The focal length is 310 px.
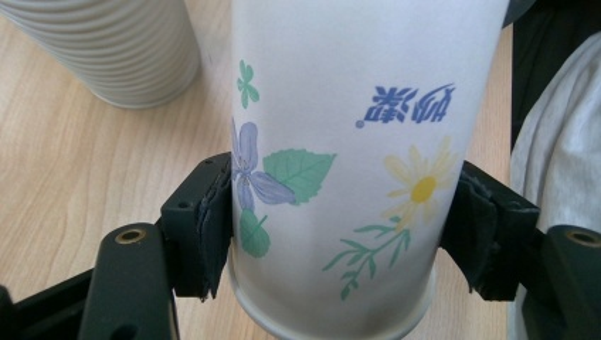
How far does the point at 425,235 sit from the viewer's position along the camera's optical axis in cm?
7.4

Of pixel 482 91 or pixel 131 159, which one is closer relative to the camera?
pixel 482 91

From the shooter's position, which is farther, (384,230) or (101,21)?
(101,21)

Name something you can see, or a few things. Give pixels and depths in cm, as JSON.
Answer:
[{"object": "cup", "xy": [355, 142], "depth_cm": 5.9}]

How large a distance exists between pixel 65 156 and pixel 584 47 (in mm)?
346

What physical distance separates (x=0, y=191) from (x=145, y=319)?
183mm

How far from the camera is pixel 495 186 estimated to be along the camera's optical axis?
0.264 feet

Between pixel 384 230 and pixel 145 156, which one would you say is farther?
pixel 145 156

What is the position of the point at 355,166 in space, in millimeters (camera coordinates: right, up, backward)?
(11, 1, -61)

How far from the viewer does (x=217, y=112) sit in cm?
19.1

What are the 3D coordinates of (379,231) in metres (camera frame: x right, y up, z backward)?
(0.017, -0.013, -0.068)

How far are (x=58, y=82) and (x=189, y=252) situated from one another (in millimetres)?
180

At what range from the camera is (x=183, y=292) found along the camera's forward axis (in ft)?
0.255

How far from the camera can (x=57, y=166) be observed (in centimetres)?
17.3

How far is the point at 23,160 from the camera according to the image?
0.172 metres

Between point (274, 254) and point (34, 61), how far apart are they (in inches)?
8.33

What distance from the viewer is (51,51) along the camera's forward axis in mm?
136

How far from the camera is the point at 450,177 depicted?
0.069m
